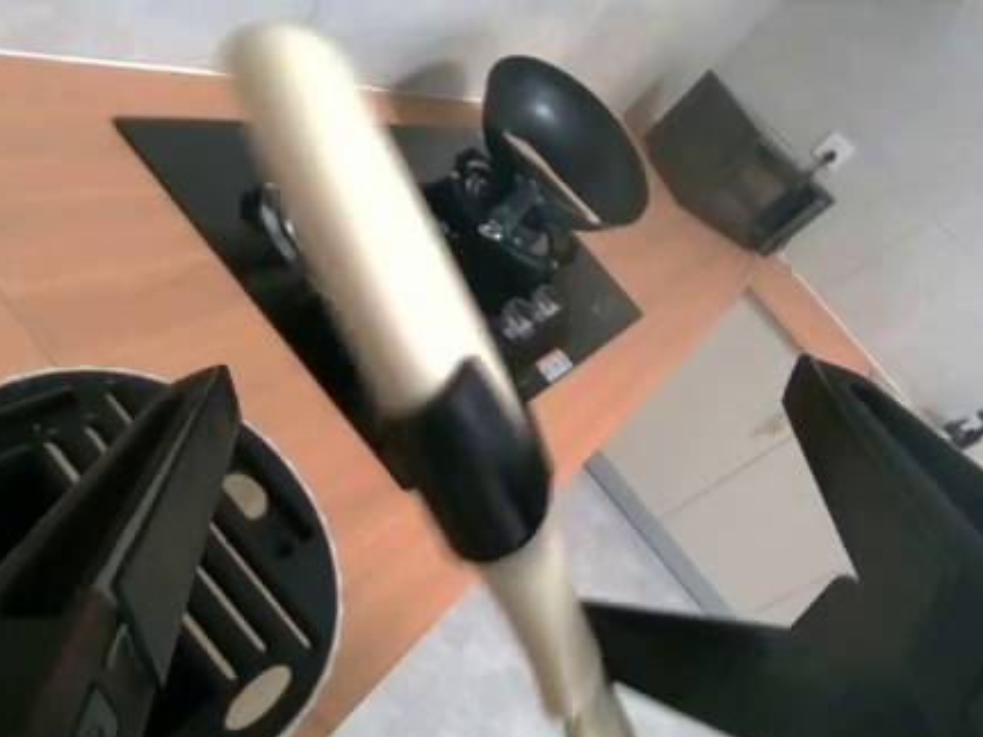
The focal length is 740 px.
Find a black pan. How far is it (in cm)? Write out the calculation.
Pixel: (557, 138)
Edge pixels: (486, 82), (639, 215)
Span in pixels = sqrt((639 - 486)^2 + (215 - 82)^2) = 203 px
Actual span ≈ 24.2 cm
Depth = focal length * actual span / span in pixels = 740 * 24.2 / 203 = 88.2 cm
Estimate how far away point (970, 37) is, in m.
1.367
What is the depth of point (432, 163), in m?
0.846
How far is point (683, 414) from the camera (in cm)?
181.1
